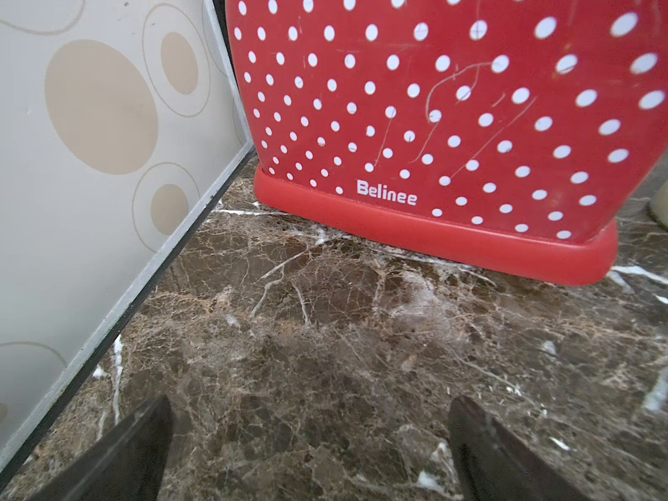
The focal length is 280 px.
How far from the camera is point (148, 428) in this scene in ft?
0.25

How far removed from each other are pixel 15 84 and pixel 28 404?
0.762 feet

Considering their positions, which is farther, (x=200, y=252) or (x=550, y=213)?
(x=200, y=252)

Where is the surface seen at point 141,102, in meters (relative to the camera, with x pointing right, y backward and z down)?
(-0.197, -0.272, -0.142)

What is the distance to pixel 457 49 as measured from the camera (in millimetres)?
137

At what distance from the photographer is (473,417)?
0.09 m

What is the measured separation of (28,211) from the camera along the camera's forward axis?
0.20 meters

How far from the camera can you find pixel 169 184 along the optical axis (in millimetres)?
318

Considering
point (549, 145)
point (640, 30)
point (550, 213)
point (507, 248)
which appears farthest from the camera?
point (507, 248)

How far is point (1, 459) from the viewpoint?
0.629ft

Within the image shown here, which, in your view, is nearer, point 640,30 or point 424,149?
point 640,30

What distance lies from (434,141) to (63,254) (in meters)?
0.30

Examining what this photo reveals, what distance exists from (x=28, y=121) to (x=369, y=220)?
263 mm

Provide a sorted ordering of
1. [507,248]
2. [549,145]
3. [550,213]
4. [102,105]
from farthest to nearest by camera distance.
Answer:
[102,105], [507,248], [550,213], [549,145]

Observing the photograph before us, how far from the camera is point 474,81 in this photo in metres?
0.14

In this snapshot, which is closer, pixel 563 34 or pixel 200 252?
pixel 563 34

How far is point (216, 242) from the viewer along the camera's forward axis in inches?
10.41

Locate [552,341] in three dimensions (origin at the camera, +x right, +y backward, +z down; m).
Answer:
(0.132, -0.188, 0.052)

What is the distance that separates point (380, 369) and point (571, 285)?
0.13 m

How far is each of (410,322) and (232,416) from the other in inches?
5.05

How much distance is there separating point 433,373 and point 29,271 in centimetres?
30.5

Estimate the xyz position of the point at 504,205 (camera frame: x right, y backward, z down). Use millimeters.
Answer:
(99, -179, -25)

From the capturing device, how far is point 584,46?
0.403 ft
